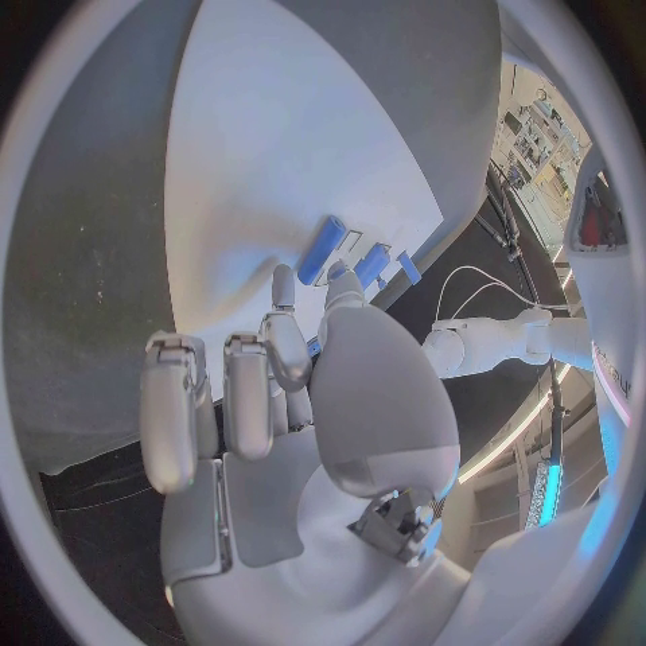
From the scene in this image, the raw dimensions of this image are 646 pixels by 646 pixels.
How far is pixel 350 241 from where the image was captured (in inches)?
5.54

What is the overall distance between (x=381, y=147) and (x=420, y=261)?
413mm

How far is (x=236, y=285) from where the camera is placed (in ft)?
0.399

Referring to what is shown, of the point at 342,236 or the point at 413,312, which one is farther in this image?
the point at 413,312

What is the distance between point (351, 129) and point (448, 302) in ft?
2.357

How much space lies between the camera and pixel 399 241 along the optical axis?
0.231m

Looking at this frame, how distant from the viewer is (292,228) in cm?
11.3

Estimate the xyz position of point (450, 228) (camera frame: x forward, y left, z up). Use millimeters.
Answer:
(359, -336, 189)

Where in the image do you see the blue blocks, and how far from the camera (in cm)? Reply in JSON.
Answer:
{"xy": [323, 248], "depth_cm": 12.7}

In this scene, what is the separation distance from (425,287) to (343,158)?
27.36 inches

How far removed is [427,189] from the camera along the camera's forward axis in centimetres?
16.4

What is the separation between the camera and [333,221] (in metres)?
0.119

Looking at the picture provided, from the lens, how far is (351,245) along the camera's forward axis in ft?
0.479

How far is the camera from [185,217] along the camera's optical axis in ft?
0.210

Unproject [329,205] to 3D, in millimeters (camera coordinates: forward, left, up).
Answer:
(115, -9, 64)

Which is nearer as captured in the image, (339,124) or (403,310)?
(339,124)

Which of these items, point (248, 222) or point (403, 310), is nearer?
point (248, 222)

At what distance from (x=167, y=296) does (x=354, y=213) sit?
144 mm
